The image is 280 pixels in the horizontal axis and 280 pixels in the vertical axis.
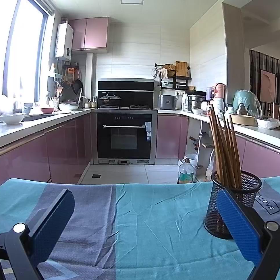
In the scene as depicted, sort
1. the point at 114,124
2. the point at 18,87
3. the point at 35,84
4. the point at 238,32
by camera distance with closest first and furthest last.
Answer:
the point at 18,87, the point at 238,32, the point at 35,84, the point at 114,124

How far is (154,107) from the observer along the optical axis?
2794 millimetres

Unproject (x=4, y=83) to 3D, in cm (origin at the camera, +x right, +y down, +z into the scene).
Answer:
(-126.7, -52.5, 122.9)

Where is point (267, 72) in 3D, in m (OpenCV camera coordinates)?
(2.910, -1.559, 3.037)

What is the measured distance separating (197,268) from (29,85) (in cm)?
230.5

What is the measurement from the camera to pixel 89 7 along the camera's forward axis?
1.950 meters

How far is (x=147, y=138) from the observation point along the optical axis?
101.29 inches

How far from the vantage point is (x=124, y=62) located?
109.92 inches

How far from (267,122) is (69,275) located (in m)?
1.383

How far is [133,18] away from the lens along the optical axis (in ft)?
7.870

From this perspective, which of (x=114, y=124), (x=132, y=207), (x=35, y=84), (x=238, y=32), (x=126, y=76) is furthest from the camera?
(x=126, y=76)

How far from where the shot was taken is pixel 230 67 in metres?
1.758

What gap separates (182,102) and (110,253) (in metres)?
2.507

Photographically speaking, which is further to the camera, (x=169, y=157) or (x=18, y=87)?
(x=169, y=157)

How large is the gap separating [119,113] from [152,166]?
0.889 metres

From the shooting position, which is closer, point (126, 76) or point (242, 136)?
point (242, 136)

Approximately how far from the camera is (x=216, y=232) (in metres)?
0.271

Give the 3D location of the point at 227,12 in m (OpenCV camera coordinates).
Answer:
(1.085, -1.610, 1.577)

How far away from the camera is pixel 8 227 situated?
237mm

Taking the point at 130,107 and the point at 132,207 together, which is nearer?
the point at 132,207

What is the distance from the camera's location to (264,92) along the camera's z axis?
3.134 meters

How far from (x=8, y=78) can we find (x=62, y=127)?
0.801 m

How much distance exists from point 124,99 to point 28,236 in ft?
9.218
